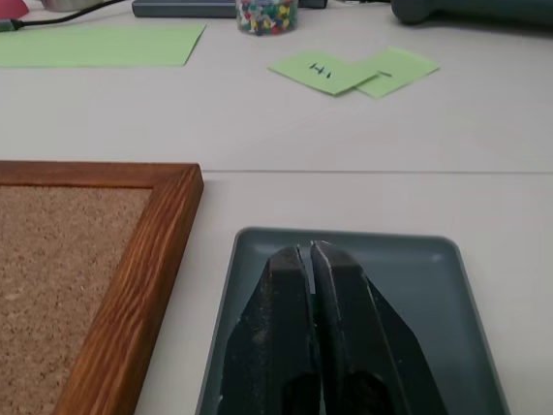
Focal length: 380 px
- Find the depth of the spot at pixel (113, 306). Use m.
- 0.132 m
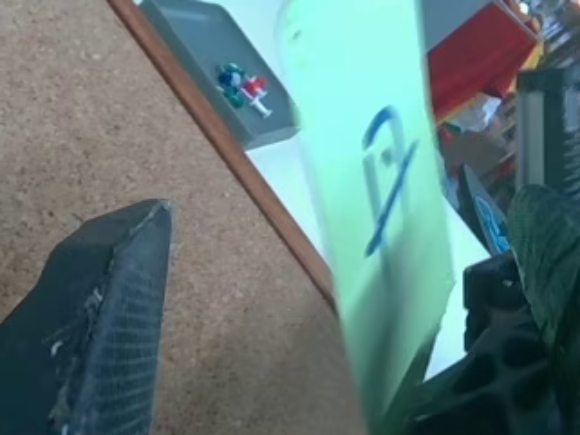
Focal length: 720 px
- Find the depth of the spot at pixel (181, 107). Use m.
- 0.288 m
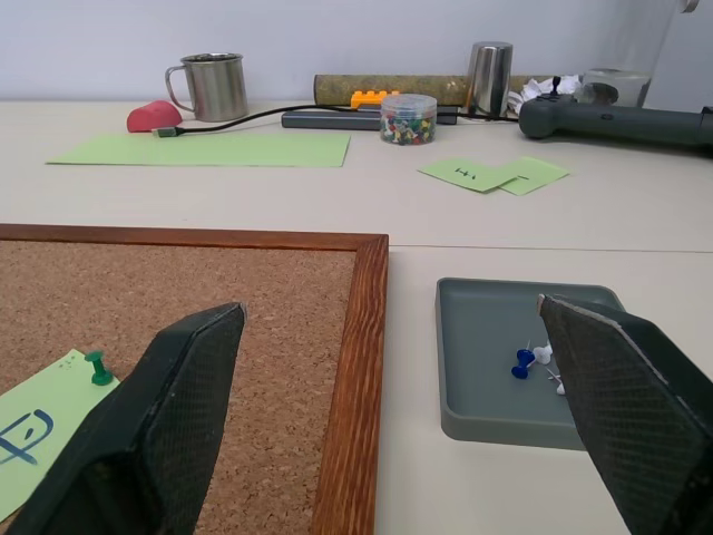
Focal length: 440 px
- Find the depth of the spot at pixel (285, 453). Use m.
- 0.148 m
